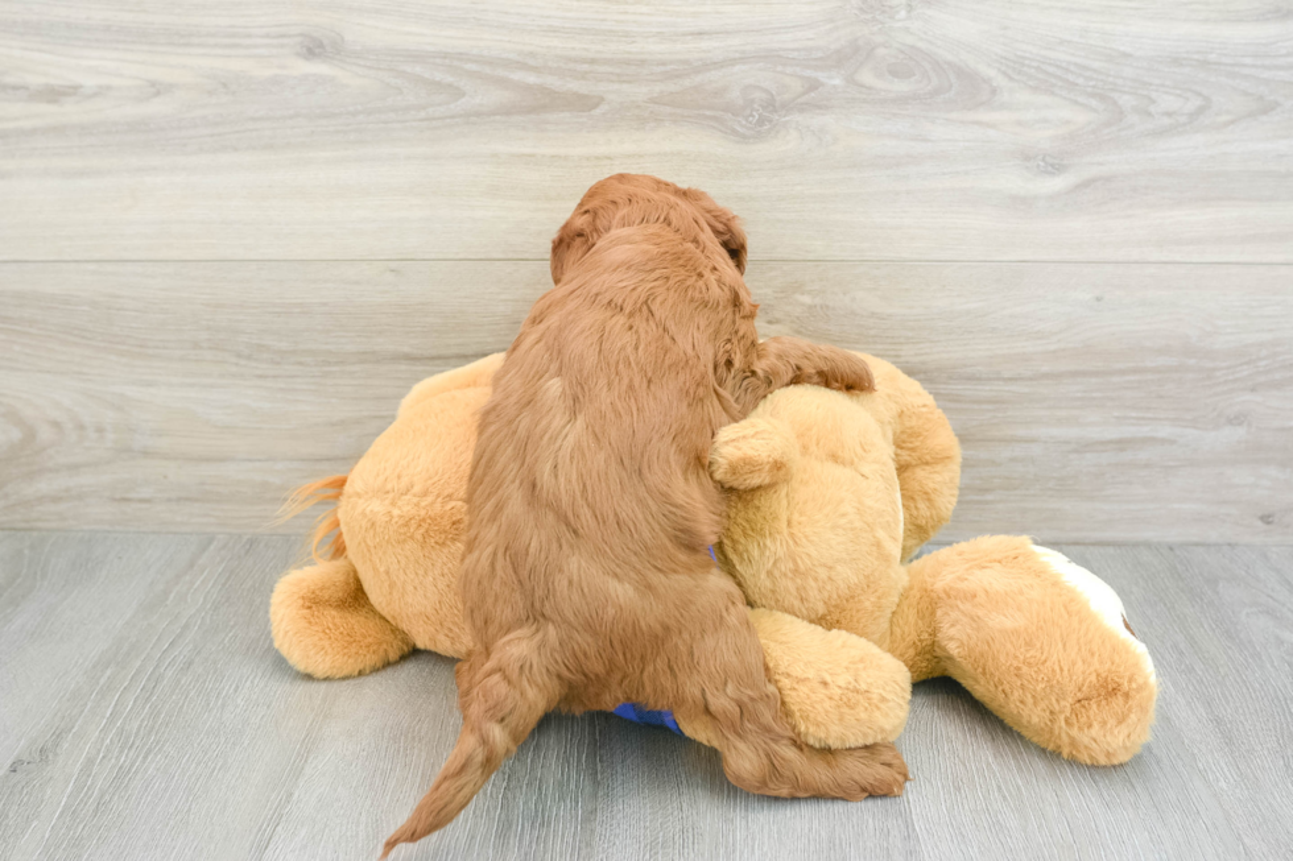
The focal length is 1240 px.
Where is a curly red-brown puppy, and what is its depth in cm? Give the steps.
Position in the image: (626, 503)
Edges: (615, 703), (641, 181)
Size in the image = sqrt((641 - 615)^2 + (703 - 181)^2) = 523 px
True size: about 29.1 cm
Depth = focal length * true size / size in the image = 1240 * 29.1 / 523 = 69.0 cm
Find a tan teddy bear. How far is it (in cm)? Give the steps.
Position in the image: (785, 566)
Edges: (304, 500), (1128, 632)
Size in the image = sqrt((1128 - 304)^2 + (632 - 500)^2) = 835 px
True size: about 51.0 cm
Depth = focal length * true size / size in the image = 1240 * 51.0 / 835 = 75.7 cm
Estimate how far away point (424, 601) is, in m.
0.799
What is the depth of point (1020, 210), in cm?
91.1
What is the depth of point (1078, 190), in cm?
90.6
